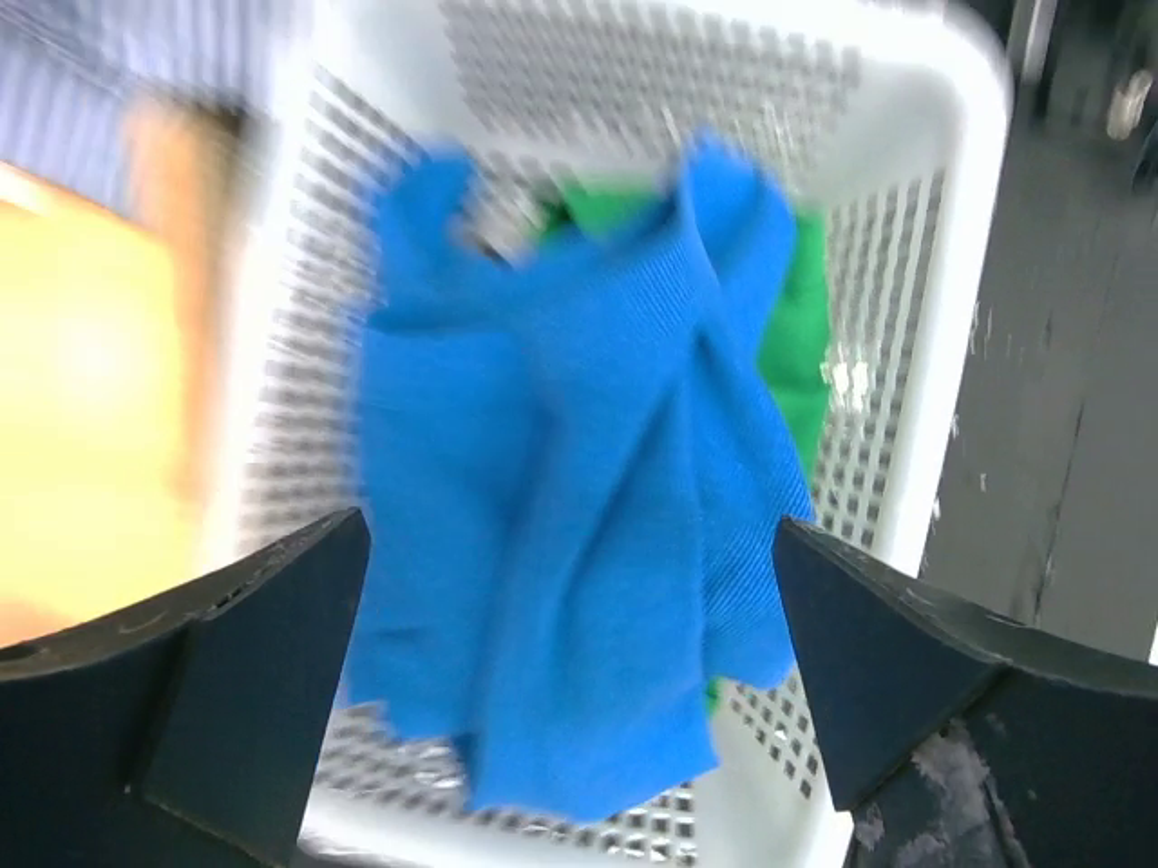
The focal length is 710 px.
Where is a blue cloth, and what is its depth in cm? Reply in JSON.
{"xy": [581, 465], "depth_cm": 20.5}
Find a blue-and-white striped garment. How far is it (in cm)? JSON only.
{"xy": [78, 58], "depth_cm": 31.8}
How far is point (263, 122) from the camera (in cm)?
35.4
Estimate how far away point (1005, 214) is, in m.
0.346
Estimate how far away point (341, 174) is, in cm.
29.0
